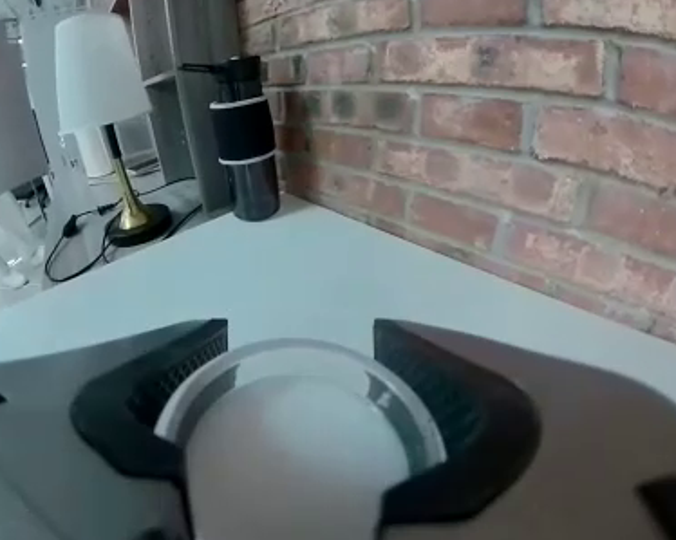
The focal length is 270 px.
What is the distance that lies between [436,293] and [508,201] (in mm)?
122

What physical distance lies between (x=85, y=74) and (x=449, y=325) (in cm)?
55.3

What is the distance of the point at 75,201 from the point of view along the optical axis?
0.53 meters

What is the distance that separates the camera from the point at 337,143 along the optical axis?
365 millimetres

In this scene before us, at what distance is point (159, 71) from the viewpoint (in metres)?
0.45

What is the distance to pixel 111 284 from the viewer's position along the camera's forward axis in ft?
0.97

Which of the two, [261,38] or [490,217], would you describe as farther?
[261,38]

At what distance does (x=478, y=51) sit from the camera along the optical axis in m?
0.19

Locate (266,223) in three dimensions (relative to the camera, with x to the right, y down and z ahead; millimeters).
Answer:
(-112, -72, 418)

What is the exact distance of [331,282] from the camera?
1.040 ft

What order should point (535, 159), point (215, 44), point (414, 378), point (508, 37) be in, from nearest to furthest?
point (414, 378) < point (508, 37) < point (535, 159) < point (215, 44)

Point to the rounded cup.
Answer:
(293, 492)

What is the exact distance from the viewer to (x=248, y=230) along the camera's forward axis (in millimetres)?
404

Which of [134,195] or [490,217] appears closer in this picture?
[490,217]

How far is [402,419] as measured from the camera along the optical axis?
0.08 meters

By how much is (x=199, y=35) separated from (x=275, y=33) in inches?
5.48

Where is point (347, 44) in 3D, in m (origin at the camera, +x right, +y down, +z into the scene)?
(0.022, -0.275, 0.263)

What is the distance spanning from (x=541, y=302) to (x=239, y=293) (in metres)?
0.33
